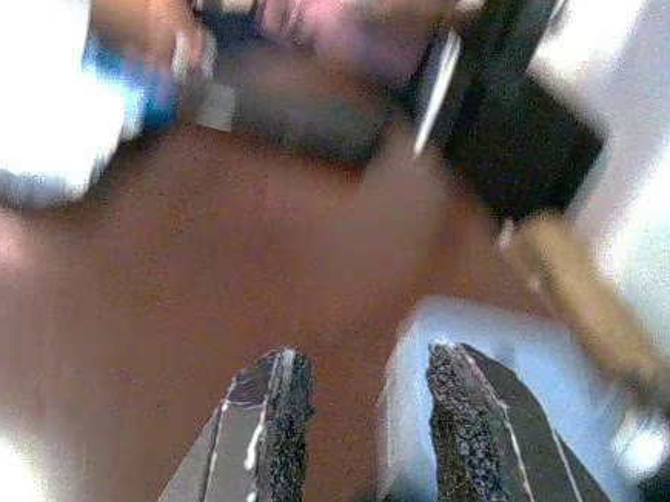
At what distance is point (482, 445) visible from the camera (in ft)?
0.27

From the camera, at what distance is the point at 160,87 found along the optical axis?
0.47 meters

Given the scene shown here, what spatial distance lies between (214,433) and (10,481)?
0.683ft

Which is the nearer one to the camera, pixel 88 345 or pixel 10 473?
pixel 10 473

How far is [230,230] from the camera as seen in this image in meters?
0.38

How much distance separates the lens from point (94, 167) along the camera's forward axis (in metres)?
0.40

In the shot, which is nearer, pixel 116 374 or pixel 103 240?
pixel 116 374

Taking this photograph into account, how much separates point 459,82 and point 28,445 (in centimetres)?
83.3

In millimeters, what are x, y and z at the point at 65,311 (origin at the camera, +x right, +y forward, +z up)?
(-138, 310, -31)

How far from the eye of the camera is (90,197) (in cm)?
38.0

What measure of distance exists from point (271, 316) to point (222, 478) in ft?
0.86

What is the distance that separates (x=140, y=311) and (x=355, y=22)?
0.71 m

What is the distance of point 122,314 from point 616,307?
88.4 centimetres

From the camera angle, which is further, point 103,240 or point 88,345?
point 103,240

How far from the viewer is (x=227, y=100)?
0.47 meters

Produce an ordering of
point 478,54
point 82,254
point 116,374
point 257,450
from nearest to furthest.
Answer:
1. point 257,450
2. point 116,374
3. point 82,254
4. point 478,54

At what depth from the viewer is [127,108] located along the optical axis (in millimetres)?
429

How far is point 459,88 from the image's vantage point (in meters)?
0.96

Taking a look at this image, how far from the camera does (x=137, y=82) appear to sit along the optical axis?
45.6 centimetres

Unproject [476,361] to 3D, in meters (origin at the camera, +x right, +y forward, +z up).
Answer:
(0.022, 0.097, -0.017)

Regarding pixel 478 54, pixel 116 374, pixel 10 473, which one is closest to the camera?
pixel 10 473

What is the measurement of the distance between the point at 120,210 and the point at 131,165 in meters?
0.05

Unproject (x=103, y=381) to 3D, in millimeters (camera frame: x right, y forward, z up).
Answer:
(-109, 285, -61)
